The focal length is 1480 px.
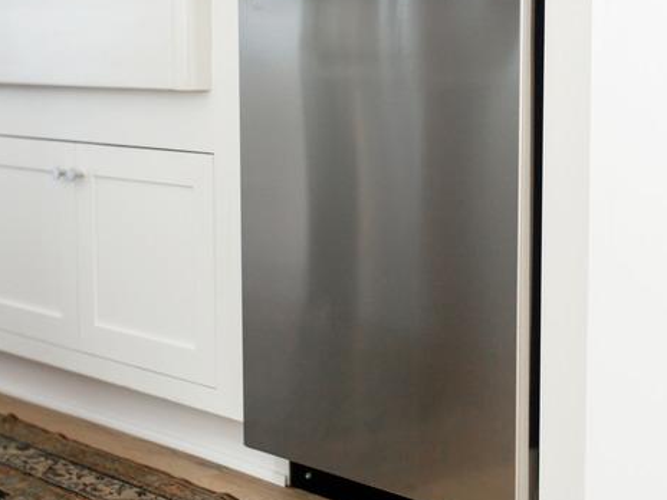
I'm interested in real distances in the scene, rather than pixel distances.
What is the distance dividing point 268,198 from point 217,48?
301mm

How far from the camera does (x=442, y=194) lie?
2026 mm

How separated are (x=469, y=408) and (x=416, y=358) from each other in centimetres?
12

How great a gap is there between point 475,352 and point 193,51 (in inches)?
31.6

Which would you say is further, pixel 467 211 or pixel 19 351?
pixel 19 351

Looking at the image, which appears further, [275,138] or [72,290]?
[72,290]

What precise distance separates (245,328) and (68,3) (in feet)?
2.51

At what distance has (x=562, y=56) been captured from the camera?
187 cm

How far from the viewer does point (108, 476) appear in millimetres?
2550

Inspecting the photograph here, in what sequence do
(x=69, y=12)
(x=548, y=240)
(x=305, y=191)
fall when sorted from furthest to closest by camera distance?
(x=69, y=12) → (x=305, y=191) → (x=548, y=240)

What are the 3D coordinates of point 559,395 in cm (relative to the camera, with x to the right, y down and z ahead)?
(29, 19, 192)

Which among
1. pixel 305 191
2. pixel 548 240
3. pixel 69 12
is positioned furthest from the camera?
pixel 69 12

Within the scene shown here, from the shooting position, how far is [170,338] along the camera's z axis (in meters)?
2.67

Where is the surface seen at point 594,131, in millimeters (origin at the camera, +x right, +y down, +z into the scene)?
(327, -149, 1853)

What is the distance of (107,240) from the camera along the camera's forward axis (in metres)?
2.79

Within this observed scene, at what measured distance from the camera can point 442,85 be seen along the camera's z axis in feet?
6.58

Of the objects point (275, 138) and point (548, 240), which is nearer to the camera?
point (548, 240)

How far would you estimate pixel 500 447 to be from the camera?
78.0 inches

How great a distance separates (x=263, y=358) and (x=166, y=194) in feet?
1.35

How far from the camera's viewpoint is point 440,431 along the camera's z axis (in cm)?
207

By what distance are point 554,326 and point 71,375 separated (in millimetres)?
1408

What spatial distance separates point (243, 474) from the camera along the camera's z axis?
2.59 m

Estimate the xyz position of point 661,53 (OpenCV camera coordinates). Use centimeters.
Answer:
(43, -26, 193)
